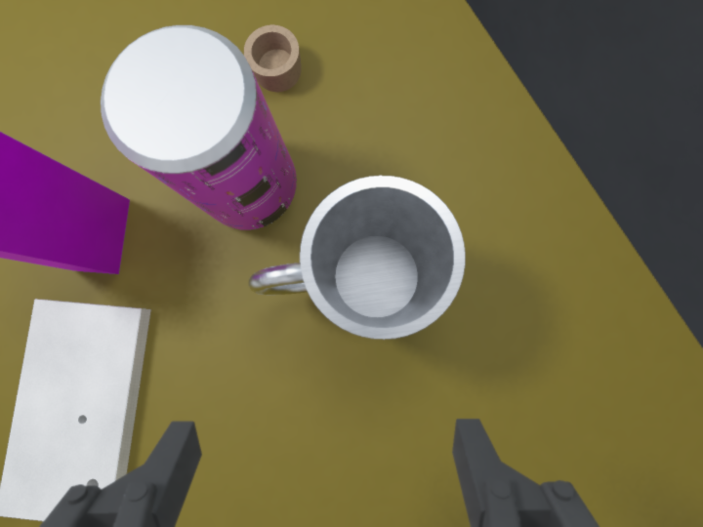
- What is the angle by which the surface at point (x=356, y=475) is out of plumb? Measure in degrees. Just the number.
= 90
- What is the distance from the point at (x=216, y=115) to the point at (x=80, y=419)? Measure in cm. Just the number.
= 21.5
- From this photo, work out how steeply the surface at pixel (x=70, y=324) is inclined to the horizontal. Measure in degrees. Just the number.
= 0
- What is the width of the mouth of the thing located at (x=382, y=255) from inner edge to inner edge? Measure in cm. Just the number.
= 6.4
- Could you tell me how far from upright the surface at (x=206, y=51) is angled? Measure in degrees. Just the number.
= 90
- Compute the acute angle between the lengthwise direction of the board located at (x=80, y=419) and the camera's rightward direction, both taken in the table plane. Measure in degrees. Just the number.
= 85
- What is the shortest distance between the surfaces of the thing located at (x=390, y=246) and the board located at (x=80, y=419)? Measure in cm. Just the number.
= 8.7
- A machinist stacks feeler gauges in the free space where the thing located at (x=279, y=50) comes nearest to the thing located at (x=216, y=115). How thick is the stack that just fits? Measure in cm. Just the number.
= 3.4
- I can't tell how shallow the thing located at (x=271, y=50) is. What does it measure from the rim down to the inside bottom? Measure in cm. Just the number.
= 1.7
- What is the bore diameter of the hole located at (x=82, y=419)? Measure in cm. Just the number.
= 0.6
